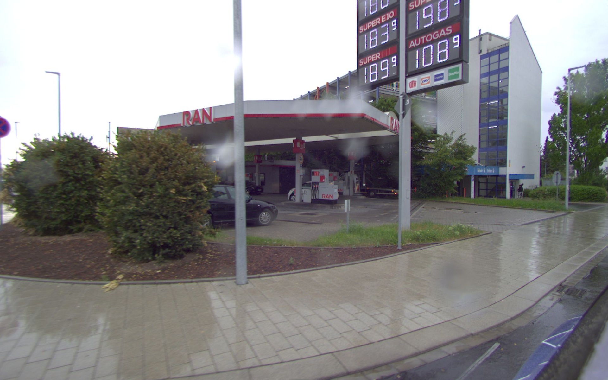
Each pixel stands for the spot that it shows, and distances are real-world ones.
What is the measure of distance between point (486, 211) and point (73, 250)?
1798 cm

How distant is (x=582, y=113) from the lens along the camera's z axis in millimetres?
43229

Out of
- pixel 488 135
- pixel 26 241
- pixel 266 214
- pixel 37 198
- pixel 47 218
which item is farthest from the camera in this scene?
pixel 488 135

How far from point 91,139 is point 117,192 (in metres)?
3.67

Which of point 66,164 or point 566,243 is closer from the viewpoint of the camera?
point 66,164

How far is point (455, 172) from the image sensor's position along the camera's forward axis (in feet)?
79.3

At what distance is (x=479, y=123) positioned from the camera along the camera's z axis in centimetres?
3998

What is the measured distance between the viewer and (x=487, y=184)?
138 feet

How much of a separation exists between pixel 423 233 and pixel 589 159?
42350 mm

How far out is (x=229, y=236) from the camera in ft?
25.1

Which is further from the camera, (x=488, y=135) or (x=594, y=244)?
(x=488, y=135)

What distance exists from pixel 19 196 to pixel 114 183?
341cm

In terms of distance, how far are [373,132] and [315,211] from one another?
10.0 m

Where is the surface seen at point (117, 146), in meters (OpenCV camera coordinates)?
(-3.18, -0.67, 5.48)

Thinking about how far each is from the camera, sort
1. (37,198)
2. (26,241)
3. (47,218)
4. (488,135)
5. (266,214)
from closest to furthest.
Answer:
(26,241), (37,198), (47,218), (266,214), (488,135)

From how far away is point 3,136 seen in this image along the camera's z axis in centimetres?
903

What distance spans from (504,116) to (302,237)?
145ft

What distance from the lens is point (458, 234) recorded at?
8206mm

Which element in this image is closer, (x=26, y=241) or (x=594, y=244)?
(x=26, y=241)

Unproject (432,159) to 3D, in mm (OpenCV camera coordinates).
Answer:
(10794, -2114, 25634)

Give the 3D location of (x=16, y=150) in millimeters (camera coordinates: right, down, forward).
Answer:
(-7056, -862, 7822)

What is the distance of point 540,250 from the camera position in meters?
7.07

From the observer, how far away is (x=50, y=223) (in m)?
7.59
